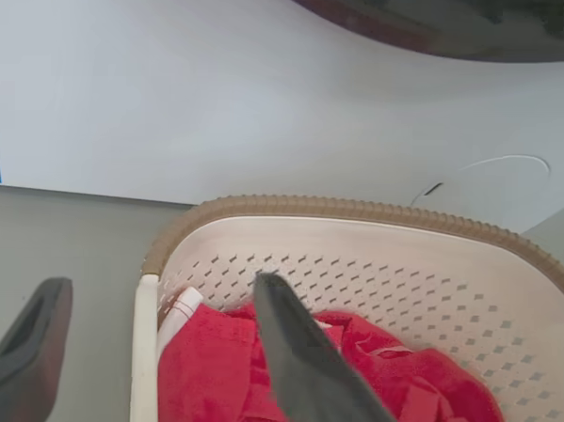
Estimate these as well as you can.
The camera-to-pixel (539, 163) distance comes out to 43.6 cm.
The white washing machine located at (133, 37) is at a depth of 27.3 cm.
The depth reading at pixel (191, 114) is 33.1 cm.
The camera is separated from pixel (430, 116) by 37.1 cm.
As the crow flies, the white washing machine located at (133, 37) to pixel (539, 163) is 34.5 cm.
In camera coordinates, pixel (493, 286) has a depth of 32.8 cm.
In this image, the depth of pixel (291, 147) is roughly 37.6 cm.
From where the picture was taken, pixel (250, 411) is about 26.8 cm away.
